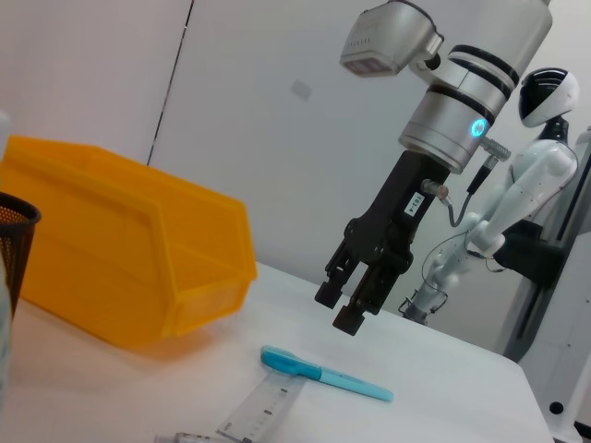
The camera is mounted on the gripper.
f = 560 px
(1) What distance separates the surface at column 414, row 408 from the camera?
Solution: 49.9 cm
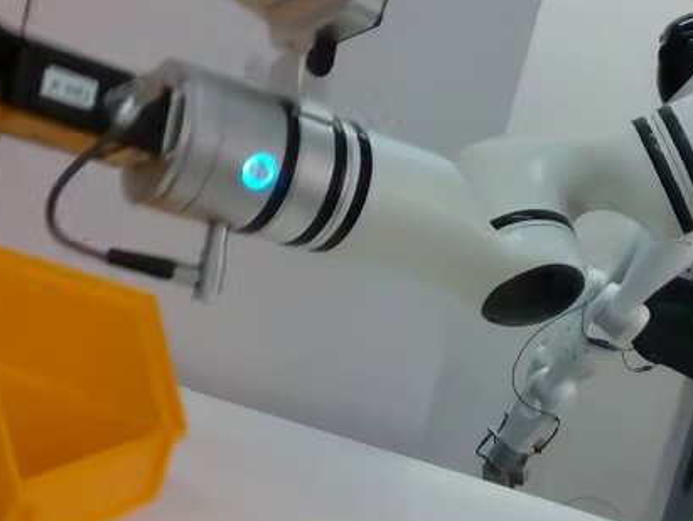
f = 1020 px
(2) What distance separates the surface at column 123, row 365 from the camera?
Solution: 52.2 cm
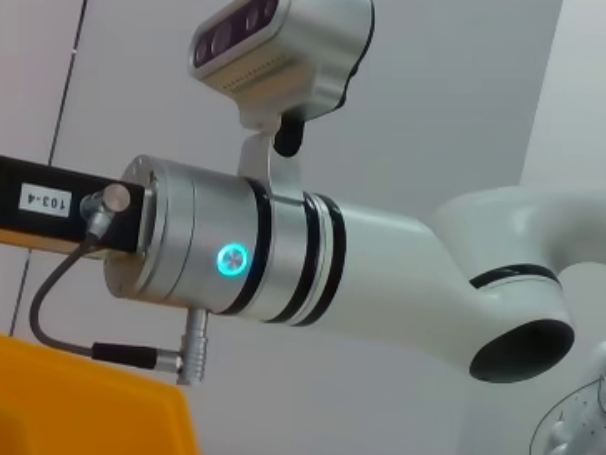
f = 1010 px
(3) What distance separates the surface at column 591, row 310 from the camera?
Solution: 229.7 cm
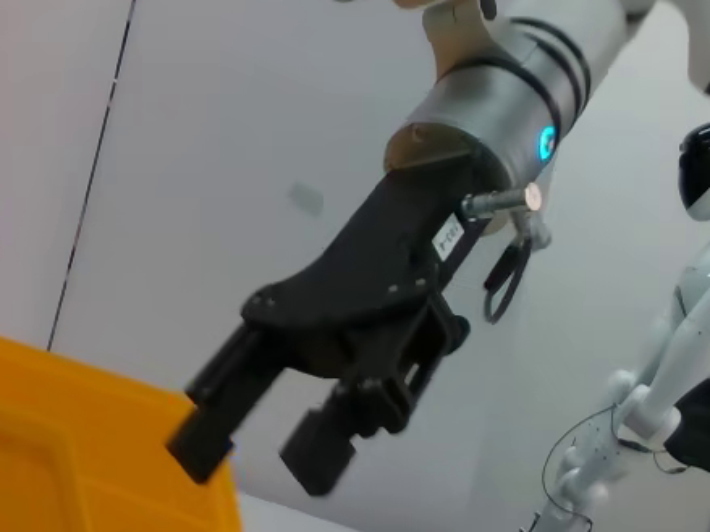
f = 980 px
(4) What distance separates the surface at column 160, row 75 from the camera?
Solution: 89.5 cm
